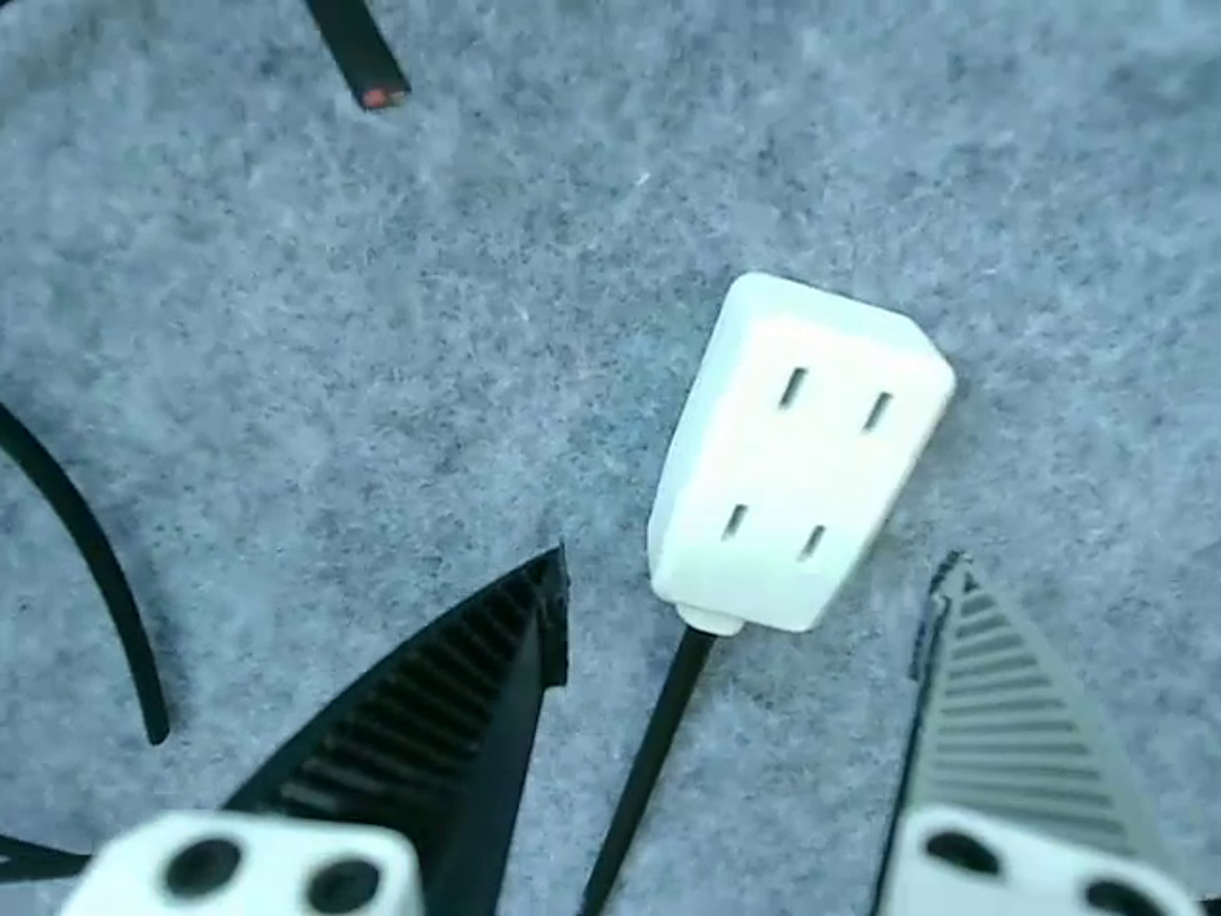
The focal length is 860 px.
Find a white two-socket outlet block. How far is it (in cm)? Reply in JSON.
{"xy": [821, 392], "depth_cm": 11.1}
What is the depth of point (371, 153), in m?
0.12
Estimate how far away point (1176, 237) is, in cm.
12.3
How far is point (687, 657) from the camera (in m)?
0.15
